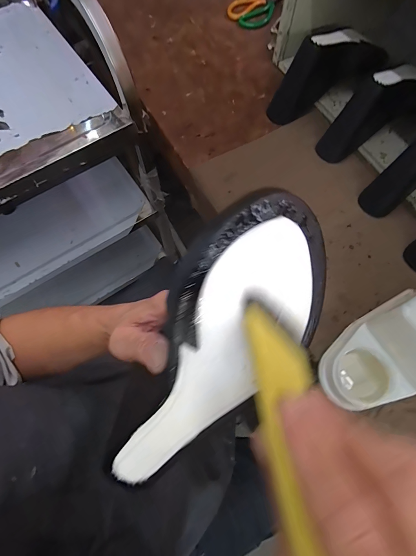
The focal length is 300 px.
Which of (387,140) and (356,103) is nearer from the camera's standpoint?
(356,103)

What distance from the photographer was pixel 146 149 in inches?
23.39

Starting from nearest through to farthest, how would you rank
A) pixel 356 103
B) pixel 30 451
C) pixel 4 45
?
pixel 30 451
pixel 356 103
pixel 4 45

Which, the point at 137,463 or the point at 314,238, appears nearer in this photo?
the point at 314,238

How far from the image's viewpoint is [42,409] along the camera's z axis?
27.9 cm

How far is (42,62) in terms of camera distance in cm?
59.5

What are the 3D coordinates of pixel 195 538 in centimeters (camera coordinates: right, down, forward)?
(-1.8, 36.9, 42.3)

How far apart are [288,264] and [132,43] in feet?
2.418

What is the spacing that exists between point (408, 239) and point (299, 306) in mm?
437

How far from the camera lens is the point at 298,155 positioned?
55.5 centimetres

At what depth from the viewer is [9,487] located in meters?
0.205

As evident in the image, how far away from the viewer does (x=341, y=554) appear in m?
0.088

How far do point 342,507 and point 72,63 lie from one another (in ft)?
2.463

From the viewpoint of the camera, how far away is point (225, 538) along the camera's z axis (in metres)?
0.446

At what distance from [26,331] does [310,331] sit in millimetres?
318

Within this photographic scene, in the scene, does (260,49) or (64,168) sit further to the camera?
(260,49)

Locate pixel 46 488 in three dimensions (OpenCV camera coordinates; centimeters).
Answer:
(-11.9, 15.5, 22.0)

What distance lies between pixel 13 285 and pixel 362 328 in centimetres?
73.8

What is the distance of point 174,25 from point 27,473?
0.867 meters

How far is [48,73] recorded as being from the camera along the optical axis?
0.579 metres

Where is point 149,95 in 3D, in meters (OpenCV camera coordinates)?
(-0.117, -0.365, 0.599)

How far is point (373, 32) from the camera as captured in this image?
688 mm

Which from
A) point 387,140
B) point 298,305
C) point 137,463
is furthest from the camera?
point 387,140
